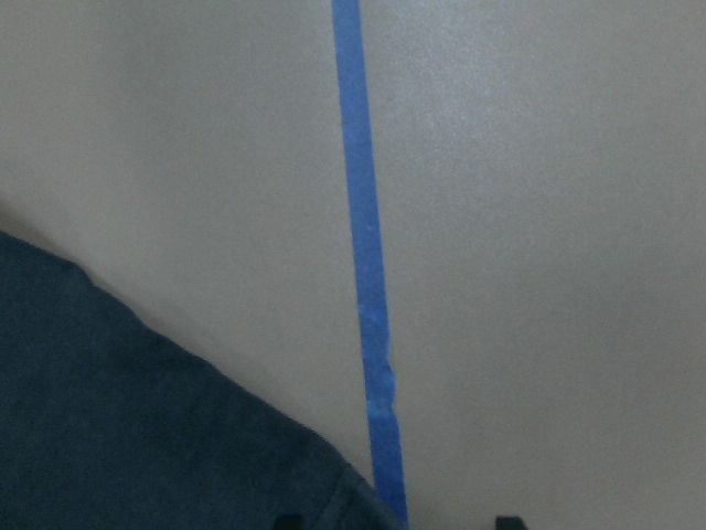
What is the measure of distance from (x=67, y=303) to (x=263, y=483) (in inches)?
3.69

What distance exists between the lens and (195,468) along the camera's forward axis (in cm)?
17.1

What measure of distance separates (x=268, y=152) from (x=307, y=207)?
25 millimetres

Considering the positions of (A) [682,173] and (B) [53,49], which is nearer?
(A) [682,173]

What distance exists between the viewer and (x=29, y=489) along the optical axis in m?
0.176

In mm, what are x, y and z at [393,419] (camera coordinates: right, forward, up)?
(13, 169, -51)

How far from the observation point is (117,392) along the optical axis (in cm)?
17.6

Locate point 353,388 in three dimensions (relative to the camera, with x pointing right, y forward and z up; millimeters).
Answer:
(0, 171, -42)

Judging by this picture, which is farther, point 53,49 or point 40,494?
point 53,49

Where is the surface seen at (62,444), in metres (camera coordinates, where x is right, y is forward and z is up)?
(-0.101, 0.176, -0.063)

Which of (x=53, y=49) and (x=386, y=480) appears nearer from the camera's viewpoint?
(x=386, y=480)

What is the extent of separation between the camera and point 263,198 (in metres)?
0.182

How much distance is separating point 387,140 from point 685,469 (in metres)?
0.144

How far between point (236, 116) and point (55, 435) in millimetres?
129

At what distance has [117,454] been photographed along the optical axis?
174 mm

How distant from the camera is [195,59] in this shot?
0.627 ft

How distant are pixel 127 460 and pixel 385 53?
16.9cm

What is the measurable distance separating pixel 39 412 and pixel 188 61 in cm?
13.7

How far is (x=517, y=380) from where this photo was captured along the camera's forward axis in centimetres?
16.7

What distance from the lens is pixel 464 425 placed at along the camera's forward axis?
6.55 inches

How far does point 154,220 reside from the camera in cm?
18.5
